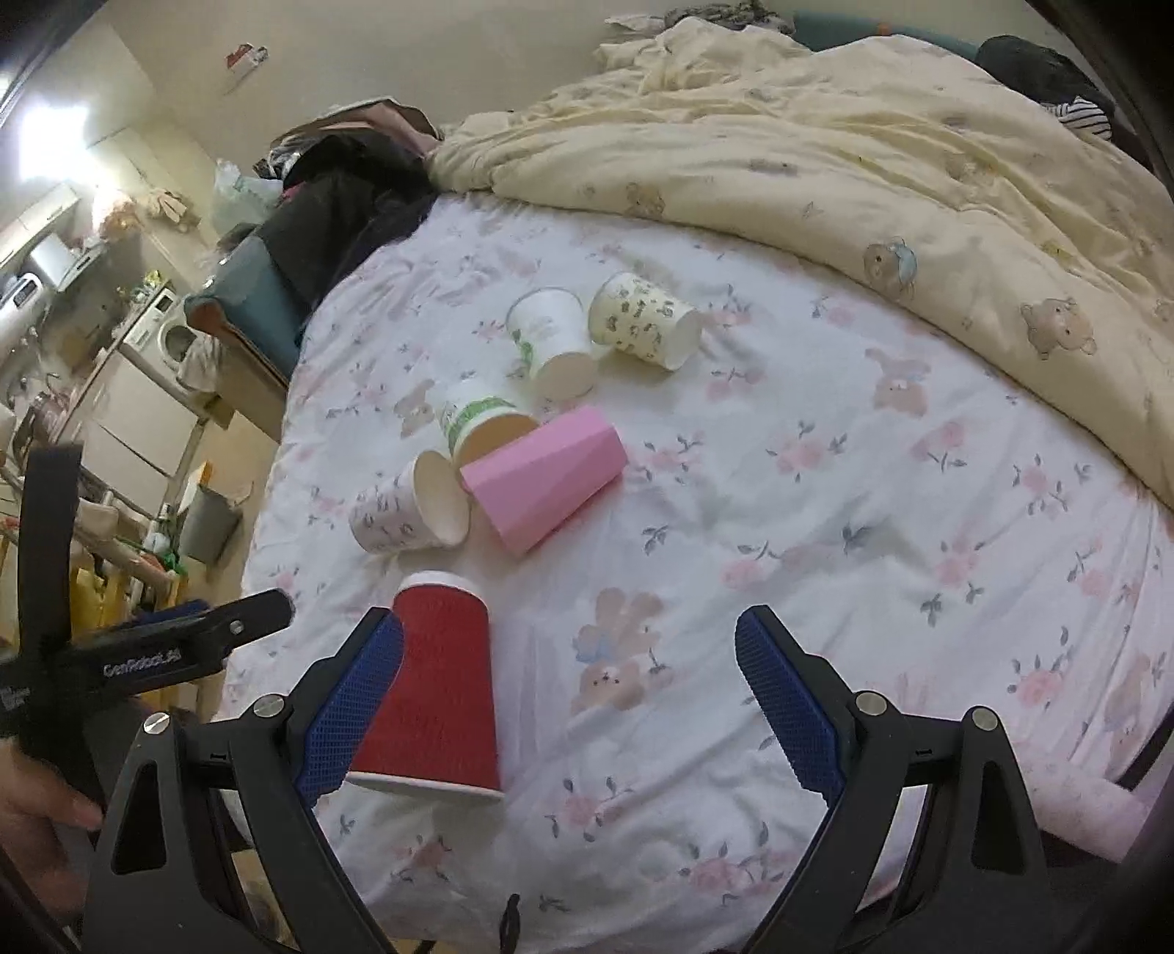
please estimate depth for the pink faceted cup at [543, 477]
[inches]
10.6
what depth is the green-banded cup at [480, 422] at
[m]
0.287
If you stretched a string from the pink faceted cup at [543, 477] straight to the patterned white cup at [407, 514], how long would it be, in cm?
9.4
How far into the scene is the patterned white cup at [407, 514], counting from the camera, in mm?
282
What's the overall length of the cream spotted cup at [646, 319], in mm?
90
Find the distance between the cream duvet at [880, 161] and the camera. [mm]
304
